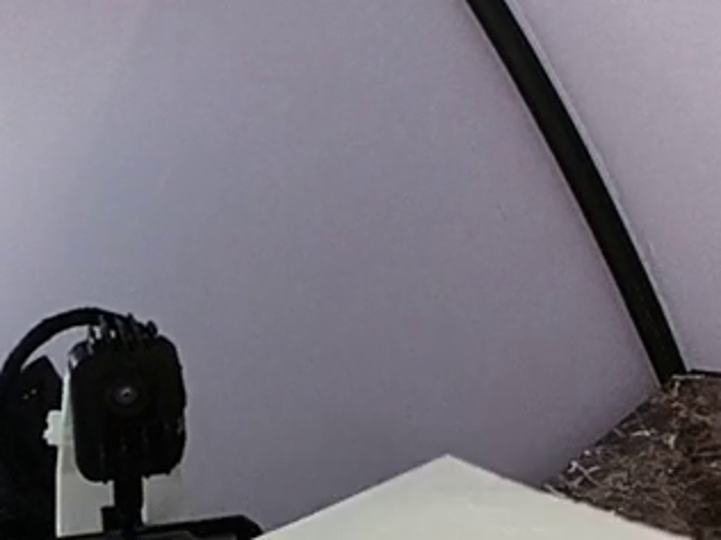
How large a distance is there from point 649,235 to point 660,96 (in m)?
0.190

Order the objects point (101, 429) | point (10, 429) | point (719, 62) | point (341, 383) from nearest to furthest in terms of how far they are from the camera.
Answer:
point (101, 429), point (10, 429), point (719, 62), point (341, 383)

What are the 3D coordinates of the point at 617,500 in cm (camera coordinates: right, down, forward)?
(26.1, 22.1, 73.1)

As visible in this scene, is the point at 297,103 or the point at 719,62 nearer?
the point at 719,62

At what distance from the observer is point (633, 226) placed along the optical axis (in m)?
0.911

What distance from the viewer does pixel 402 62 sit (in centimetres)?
86.1

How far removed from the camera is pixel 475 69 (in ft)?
2.932

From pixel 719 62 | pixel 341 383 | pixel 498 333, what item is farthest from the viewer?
pixel 498 333

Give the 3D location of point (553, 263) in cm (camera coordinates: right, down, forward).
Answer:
(22.9, -1.1, 91.4)

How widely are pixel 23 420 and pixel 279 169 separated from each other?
52.6cm

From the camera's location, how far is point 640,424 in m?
0.842

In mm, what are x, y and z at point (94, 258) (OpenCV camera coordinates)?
(-257, -14, 731)

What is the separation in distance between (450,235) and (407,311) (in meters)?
0.099

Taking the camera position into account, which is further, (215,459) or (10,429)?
(215,459)

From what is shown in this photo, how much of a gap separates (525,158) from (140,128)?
44.1 cm

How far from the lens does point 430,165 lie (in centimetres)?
86.4

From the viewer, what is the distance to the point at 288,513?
0.783m

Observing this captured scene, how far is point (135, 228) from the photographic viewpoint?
0.747 metres

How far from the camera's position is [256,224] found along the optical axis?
790mm

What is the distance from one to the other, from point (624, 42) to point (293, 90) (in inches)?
13.80

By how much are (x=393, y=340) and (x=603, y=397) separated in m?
0.294

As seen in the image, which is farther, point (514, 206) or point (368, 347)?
point (514, 206)

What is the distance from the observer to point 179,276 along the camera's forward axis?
2.492 ft
